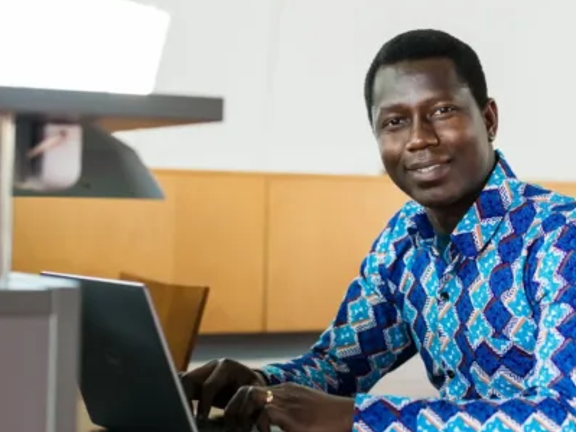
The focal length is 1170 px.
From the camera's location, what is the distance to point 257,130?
150 inches

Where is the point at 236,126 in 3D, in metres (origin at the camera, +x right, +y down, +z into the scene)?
(-0.17, -0.29, 3.77)

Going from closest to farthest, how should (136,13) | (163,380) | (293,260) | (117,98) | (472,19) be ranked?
(117,98)
(163,380)
(136,13)
(293,260)
(472,19)

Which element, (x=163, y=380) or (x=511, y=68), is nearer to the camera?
(x=163, y=380)

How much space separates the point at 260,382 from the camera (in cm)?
161

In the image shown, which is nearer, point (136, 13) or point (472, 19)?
point (136, 13)

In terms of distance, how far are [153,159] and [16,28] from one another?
7.47 feet

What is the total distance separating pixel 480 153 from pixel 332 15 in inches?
86.8

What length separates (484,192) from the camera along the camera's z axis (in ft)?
5.64

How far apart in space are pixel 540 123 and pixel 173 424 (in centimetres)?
323

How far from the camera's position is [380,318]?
1.89m

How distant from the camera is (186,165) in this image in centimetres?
368

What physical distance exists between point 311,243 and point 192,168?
1.64ft

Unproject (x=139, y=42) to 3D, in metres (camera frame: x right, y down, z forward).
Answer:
(-0.26, -0.30, 2.05)

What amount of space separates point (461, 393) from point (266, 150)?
2.15 meters

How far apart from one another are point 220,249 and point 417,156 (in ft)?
5.21

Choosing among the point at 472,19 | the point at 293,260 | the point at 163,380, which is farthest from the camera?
the point at 472,19

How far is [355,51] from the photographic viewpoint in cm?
391

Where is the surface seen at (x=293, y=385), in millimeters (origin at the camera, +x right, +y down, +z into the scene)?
(7, 195, 1350)

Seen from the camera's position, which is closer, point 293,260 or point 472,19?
point 293,260

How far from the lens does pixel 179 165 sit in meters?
3.66

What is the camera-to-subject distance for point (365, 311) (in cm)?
190

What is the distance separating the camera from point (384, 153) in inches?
72.3
